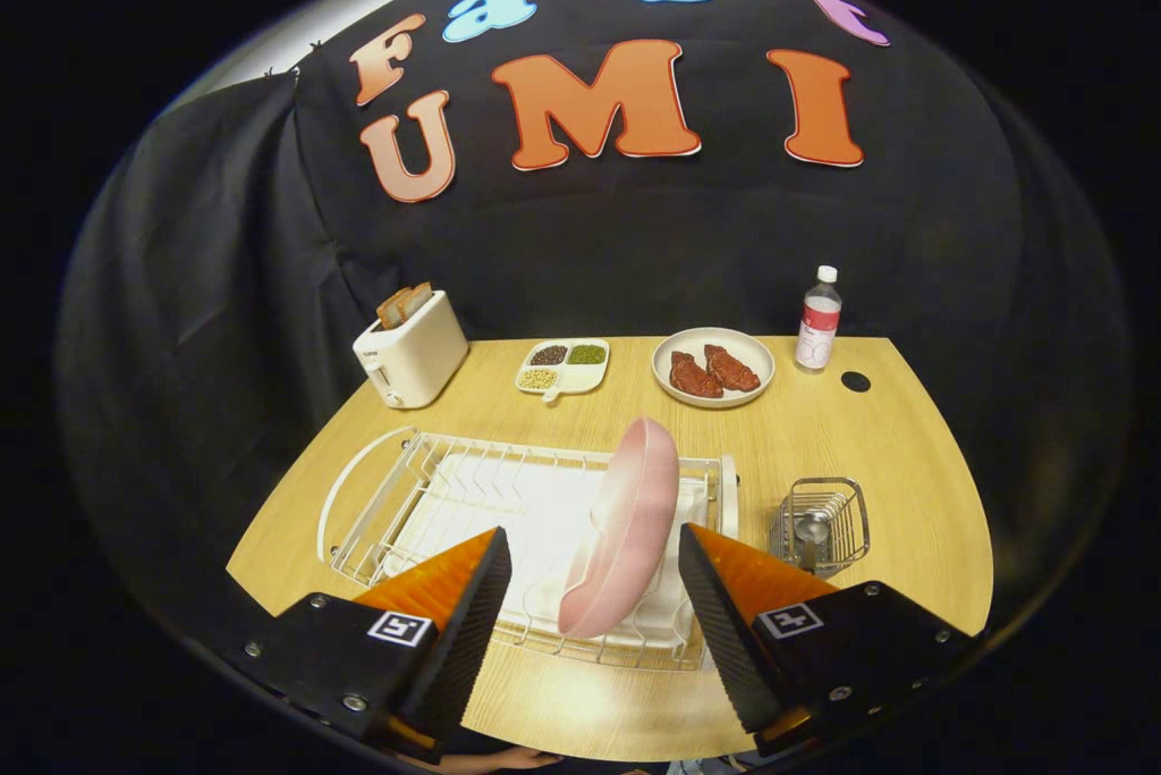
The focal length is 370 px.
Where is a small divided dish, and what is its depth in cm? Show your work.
Location: (574, 376)
Opposite edges: (518, 369), (606, 369)
Apparent span = 606 - 518 = 88 px
Actual span ≈ 15.4 cm
Distance = focal length × actual span / apparent span = 370 × 15.4 / 88 = 64.8 cm
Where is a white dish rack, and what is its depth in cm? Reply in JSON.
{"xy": [464, 483], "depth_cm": 44.5}
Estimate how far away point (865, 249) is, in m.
0.50
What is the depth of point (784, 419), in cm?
45.2
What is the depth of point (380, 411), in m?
0.63
